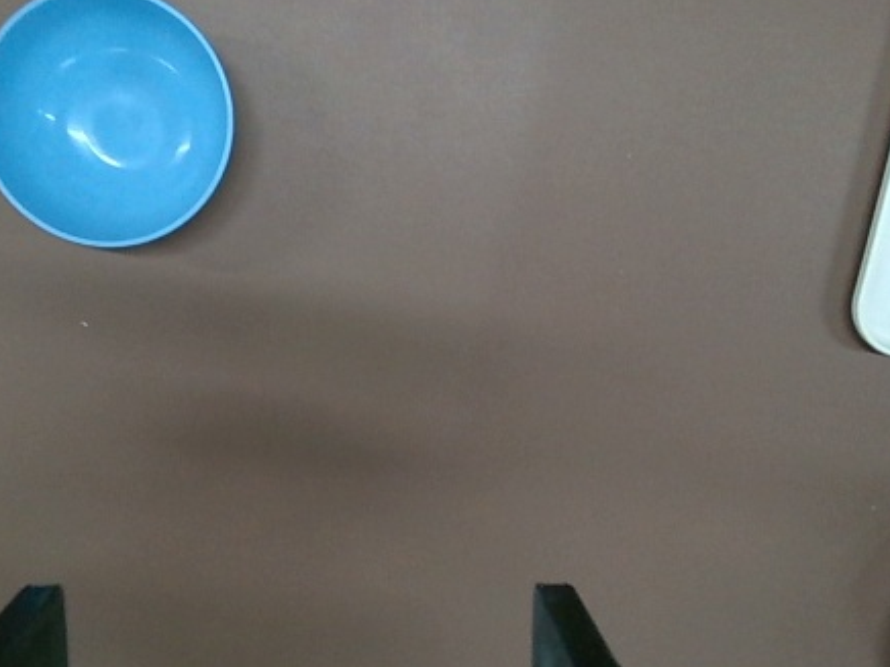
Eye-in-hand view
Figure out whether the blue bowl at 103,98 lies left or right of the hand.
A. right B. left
B
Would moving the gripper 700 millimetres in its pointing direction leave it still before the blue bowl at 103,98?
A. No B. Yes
A
